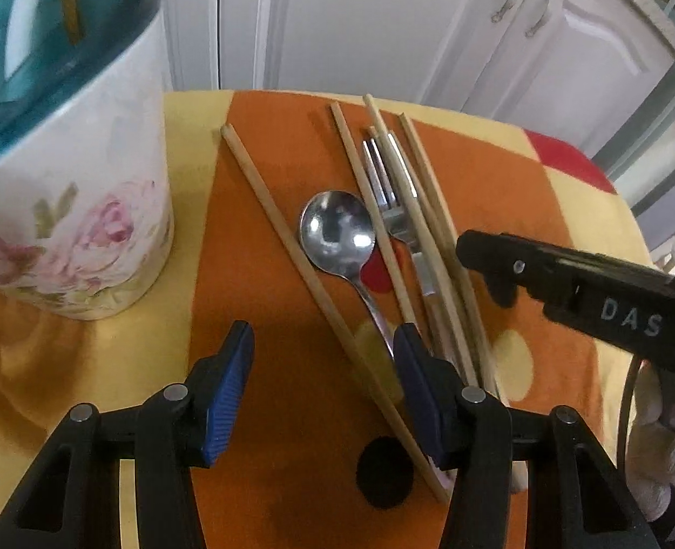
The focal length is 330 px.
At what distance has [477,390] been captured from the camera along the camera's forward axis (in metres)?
0.08

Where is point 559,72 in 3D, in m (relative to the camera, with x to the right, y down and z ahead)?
(0.426, -0.366, 0.435)

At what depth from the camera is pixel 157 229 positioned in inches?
4.79

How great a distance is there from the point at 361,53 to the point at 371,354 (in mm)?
478

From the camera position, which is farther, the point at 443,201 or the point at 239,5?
the point at 239,5

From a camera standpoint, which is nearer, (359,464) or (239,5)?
(359,464)

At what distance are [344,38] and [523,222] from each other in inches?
15.62

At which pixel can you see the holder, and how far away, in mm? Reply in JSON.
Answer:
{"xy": [58, 201], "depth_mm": 57}

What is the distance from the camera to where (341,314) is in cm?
15.7

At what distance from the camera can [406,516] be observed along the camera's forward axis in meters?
0.12

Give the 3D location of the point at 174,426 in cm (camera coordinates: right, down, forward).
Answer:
(-3.7, 3.6, 6.5)

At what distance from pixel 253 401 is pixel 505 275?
0.12 meters

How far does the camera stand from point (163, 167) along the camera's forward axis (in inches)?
4.33

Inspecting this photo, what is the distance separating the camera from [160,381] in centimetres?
12.7

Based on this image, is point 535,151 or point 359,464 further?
point 535,151

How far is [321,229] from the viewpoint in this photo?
0.15 m

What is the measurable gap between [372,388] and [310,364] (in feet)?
0.10

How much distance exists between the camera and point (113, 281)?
107 mm
